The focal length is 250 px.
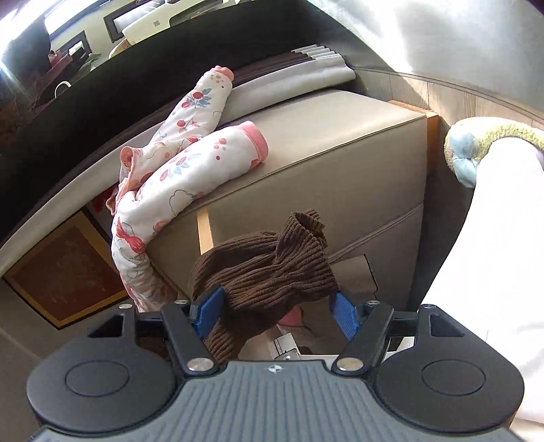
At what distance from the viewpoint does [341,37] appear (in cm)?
53.4

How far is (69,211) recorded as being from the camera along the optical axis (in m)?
0.605

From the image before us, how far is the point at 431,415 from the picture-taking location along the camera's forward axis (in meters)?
0.035

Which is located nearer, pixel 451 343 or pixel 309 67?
pixel 451 343

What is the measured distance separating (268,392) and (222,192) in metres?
0.313

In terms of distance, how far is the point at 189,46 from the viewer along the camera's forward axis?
1.909 ft

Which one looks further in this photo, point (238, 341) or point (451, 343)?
point (238, 341)

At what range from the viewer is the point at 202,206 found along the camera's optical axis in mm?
344

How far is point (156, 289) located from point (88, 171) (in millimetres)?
476

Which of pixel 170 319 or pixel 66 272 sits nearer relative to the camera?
pixel 170 319

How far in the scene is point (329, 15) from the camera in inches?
20.15

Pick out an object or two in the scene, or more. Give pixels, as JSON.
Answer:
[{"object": "ribbed sleeve cuff", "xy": [272, 268]}]

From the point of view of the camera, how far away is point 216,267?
5.39 inches

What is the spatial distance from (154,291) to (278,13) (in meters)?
0.856

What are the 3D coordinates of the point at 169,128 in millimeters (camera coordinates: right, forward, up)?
(-211, 447, 205)

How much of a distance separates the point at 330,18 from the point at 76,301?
80.95 inches

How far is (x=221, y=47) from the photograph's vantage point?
0.609m

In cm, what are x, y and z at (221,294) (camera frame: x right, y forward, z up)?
(-2.6, 11.8, -3.1)
